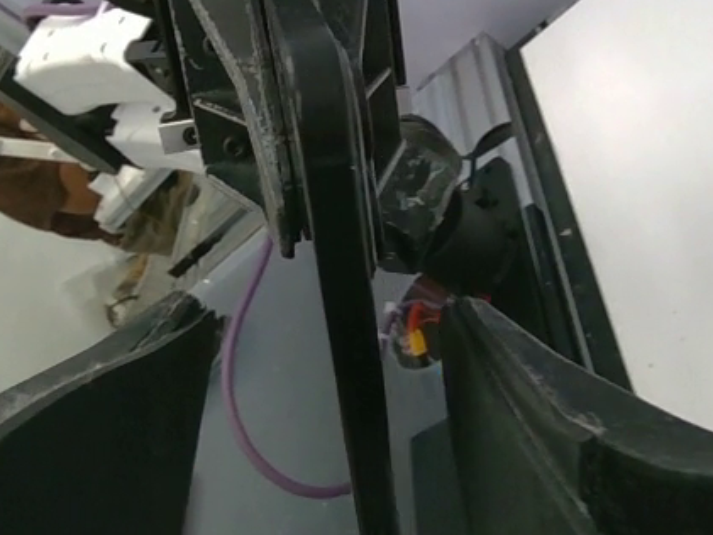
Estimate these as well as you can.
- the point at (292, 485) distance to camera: 591 millimeters.
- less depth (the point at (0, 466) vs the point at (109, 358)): The point at (0, 466).
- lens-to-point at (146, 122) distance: 523 millimeters.
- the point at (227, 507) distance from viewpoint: 666 millimeters.
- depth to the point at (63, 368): 102 millimeters.
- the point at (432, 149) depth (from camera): 452 millimeters.
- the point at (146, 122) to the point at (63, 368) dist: 453 millimeters.
